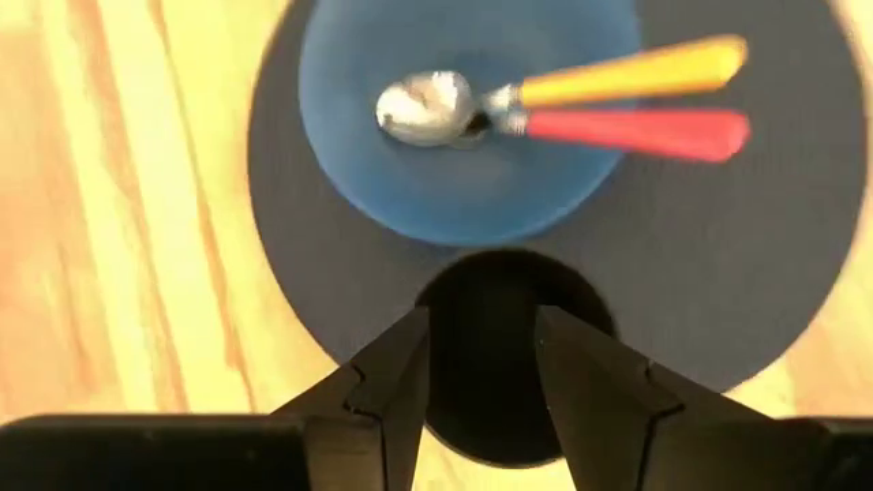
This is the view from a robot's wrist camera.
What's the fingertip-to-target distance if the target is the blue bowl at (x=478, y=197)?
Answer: About 151 mm.
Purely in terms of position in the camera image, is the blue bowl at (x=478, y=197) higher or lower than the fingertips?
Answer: Higher.
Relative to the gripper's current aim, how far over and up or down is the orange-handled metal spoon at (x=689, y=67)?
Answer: 95 mm right and 62 mm up.
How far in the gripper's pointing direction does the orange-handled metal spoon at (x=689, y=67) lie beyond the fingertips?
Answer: About 105 mm.
